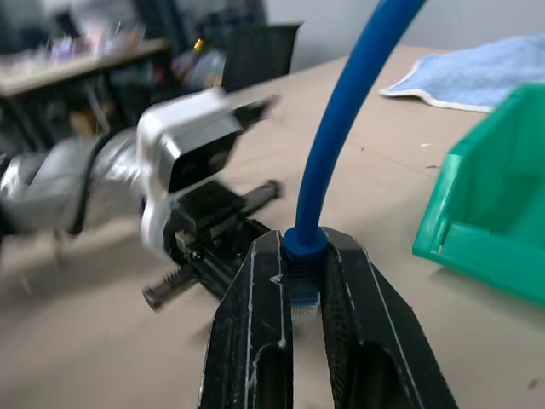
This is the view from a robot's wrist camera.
Which is at a greater distance from the camera, the point at x=226, y=261 or the point at x=128, y=171? Return JSON.
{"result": "point at x=128, y=171"}
Which one's further back, the point at x=454, y=179 or the point at x=65, y=177? Return JSON.
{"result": "point at x=65, y=177"}
what is distance of the point at x=394, y=98 to the camera
Measure in millimeters. Return JSON.
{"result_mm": 486}
Estimate the distance from the camera to the point at x=516, y=120. Measure in millimeters. Return JSON.
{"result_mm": 240}
